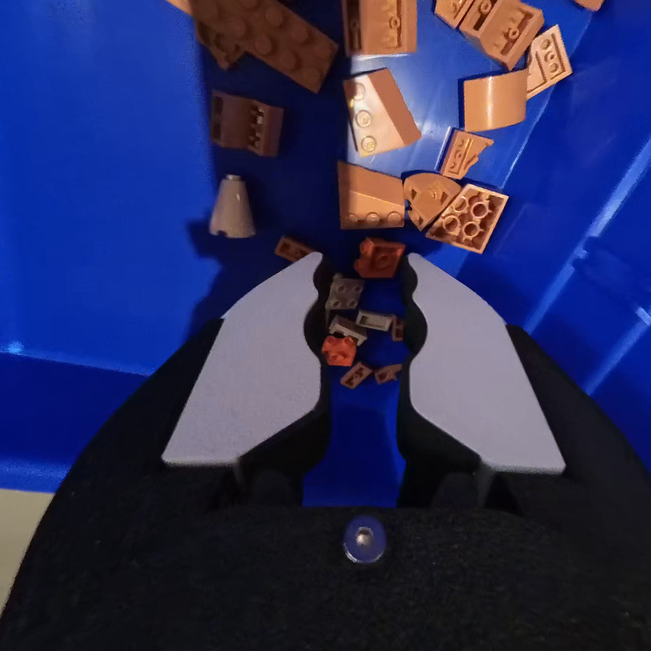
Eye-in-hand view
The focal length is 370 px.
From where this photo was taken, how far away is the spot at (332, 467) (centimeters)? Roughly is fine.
Looks like 18 centimeters.
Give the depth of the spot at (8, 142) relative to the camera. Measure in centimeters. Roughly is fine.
About 13 centimeters.
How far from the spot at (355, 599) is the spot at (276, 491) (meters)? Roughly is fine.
Close to 0.02 meters.
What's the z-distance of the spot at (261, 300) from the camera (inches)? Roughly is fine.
Somewhere near 4 inches.
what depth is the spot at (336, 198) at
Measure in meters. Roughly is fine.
Roughly 0.14 meters.
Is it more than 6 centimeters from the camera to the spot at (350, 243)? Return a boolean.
True
